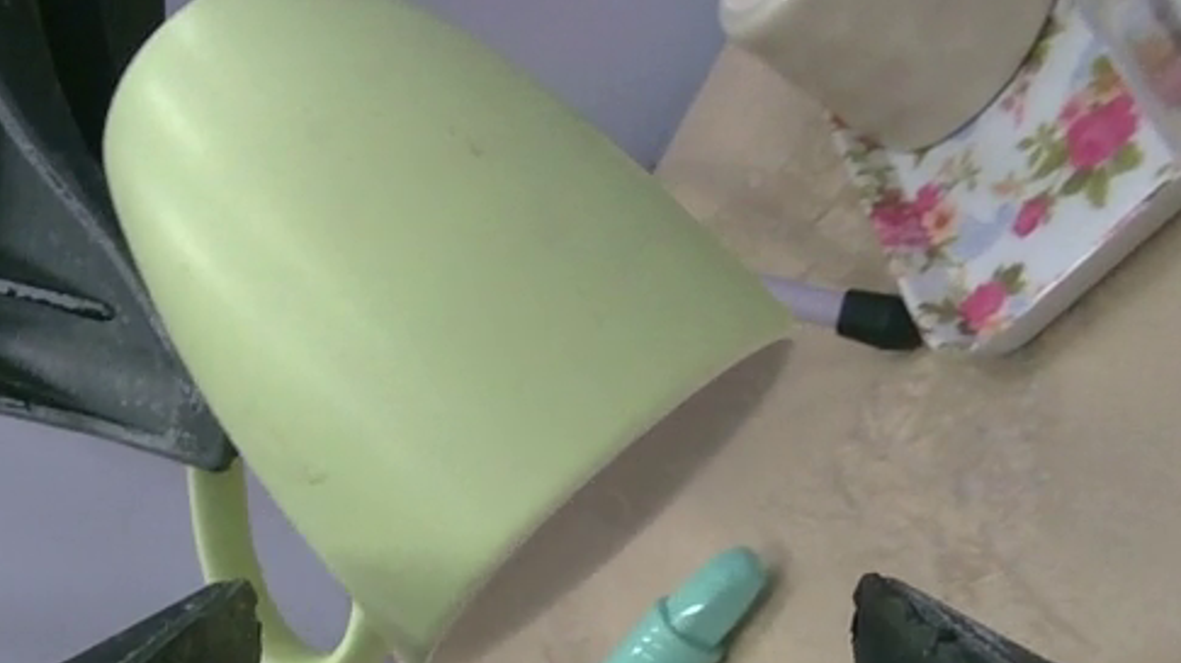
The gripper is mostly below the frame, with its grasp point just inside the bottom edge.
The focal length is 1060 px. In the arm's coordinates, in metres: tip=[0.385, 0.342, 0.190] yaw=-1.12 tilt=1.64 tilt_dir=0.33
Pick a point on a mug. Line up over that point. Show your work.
Mug: pixel (450, 299)
Where the gripper would land: (545, 658)
Error right in the image ≈ 0.032 m, after correcting for the viewing angle (in raw pixels, the point is left of the landing spot)
Error up in the image ≈ 0.021 m
Image right, in the arm's axes = (cos(yaw), sin(yaw)) = (cos(-1.12), sin(-1.12)) = (0.436, -0.900)
Image up, in the arm's axes = (-sin(yaw), cos(yaw)) = (0.900, 0.436)
Move = error right × image right + error up × image up = 0.032 × (0.436, -0.900) + 0.021 × (0.900, 0.436) = (0.033, -0.020) m
Goal = tip + move = (0.385, 0.342) + (0.033, -0.020) = (0.418, 0.322) m
Distance to move = √(0.033² + (-0.020)²) = 0.039 m
Lined up to begin with (within 0.02 m)? 0.039 ≥ 0.02, so no
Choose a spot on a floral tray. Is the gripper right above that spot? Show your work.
Floral tray: pixel (1014, 207)
Where the gripper would land: (545, 658)
Error right in the image ≈ 0.054 m
Error up in the image ≈ 0.221 m
Image right, in the arm's axes = (cos(yaw), sin(yaw)) = (cos(-1.12), sin(-1.12)) = (0.436, -0.900)
Image up, in the arm's axes = (-sin(yaw), cos(yaw)) = (0.900, 0.436)
Move = error right × image right + error up × image up = 0.054 × (0.436, -0.900) + 0.221 × (0.900, 0.436) = (0.222, 0.048) m
Goal = tip + move = (0.385, 0.342) + (0.222, 0.048) = (0.607, 0.390) m
Distance to move = √(0.222² + 0.048²) = 0.227 m
Lined up (within 0.02 m)? 0.227 ≥ 0.02, so no
